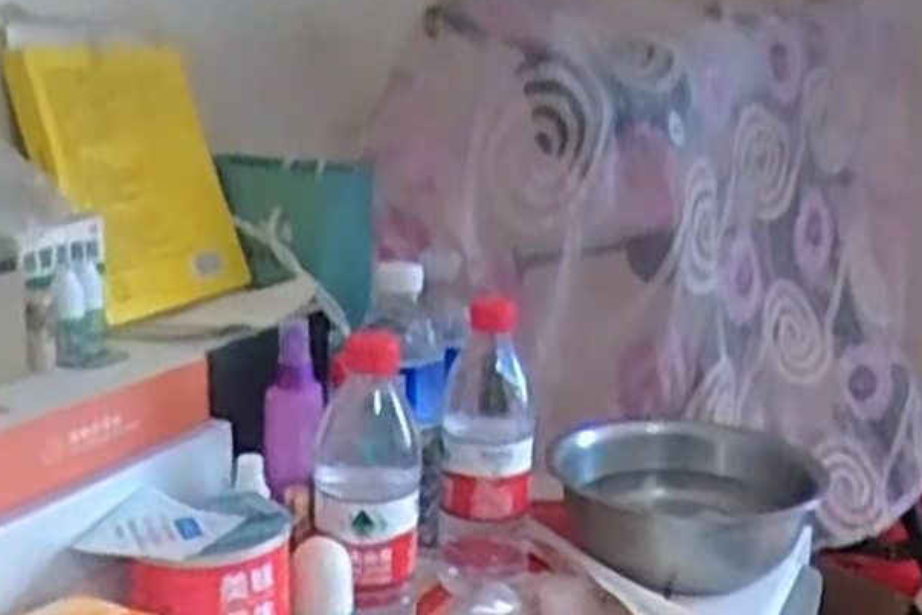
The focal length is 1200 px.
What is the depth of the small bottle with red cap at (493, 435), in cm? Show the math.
Endpoints: (491, 294), (480, 574)
True size ≈ 19.2 cm
Apparent size = √((491 - 480)² + (574 - 294)²) = 280 px
Distance = focal length × true size / apparent size = 1200 × 19.2 / 280 = 82.3 cm
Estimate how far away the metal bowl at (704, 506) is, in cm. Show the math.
Endpoints: (549, 471), (827, 471)
True size ≈ 20.8 cm
Apparent size = 827 - 549 = 278 px
Distance = focal length × true size / apparent size = 1200 × 20.8 / 278 = 89.8 cm
